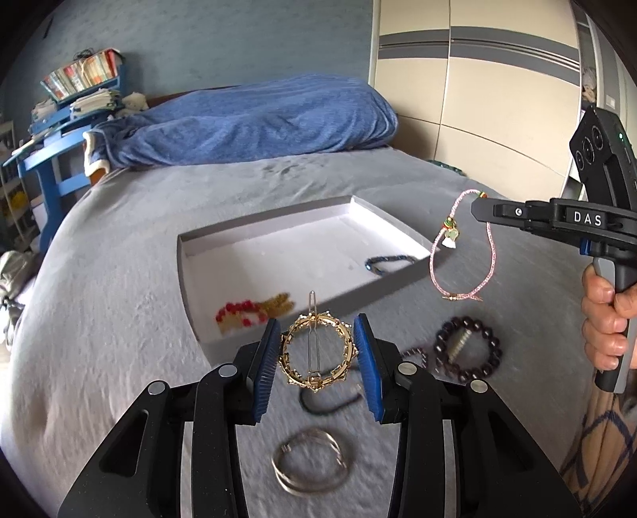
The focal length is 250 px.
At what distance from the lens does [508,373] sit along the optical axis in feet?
0.56

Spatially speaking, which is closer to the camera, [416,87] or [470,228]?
[470,228]

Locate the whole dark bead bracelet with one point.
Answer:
[468,349]

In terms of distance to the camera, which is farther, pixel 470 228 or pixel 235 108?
pixel 235 108

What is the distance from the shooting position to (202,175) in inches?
24.77

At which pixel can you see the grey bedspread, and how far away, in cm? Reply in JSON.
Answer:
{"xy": [120, 319], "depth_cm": 20.5}

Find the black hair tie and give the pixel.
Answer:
[329, 403]

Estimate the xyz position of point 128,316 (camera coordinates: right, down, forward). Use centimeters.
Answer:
(-21.4, 6.0, 21.1)

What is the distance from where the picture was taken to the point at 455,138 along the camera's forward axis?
1.22 meters

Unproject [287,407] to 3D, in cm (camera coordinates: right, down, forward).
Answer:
(-2.3, 10.9, 16.1)

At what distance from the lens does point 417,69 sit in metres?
1.24

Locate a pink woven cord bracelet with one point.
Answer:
(464,255)

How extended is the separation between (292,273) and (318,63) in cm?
190.5

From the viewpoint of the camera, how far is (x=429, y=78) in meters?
1.19

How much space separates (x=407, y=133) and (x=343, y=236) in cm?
163.5

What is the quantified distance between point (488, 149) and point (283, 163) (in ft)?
3.83

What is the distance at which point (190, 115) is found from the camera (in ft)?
2.84

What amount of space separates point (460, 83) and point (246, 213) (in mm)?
1528

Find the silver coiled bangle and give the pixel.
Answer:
(313, 464)

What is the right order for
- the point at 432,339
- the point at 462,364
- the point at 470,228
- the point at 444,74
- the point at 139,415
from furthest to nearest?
the point at 444,74
the point at 470,228
the point at 432,339
the point at 462,364
the point at 139,415

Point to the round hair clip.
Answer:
[317, 350]

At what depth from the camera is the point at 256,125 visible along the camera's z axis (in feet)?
2.74

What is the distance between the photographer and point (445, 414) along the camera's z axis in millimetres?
60
